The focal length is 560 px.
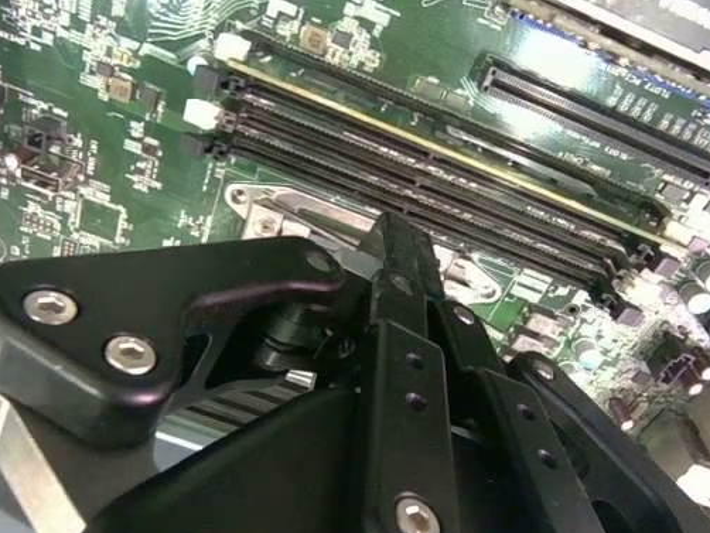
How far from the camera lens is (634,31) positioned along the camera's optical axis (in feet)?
0.312

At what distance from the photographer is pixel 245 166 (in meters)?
0.190

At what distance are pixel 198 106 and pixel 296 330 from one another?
8.8cm

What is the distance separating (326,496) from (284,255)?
50mm

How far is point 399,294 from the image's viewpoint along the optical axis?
0.117 metres

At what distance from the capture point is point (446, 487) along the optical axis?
69 mm

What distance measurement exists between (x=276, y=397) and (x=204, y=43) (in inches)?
5.45

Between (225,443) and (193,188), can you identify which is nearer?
(225,443)

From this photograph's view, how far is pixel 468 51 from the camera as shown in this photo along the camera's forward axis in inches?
6.49

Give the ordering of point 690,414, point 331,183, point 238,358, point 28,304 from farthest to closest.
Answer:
point 690,414 > point 331,183 > point 238,358 > point 28,304

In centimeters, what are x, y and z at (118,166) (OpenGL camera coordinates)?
(-8.2, 3.5, -19.4)

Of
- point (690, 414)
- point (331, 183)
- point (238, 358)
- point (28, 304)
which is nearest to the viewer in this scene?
point (28, 304)

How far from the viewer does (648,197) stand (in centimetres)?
18.2

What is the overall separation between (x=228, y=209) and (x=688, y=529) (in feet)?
0.526

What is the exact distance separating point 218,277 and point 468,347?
53 mm

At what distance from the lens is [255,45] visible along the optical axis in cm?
15.9

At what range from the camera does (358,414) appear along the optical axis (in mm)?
81

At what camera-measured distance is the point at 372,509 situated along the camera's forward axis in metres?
0.061

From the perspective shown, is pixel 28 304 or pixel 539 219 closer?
pixel 28 304

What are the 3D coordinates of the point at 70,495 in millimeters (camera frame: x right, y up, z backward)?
(-32, -26, -62)

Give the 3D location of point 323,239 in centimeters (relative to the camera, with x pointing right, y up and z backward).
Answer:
(-1.1, 0.9, -19.6)

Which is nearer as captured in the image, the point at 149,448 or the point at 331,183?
the point at 149,448

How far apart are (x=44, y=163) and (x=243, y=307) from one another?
13.3cm
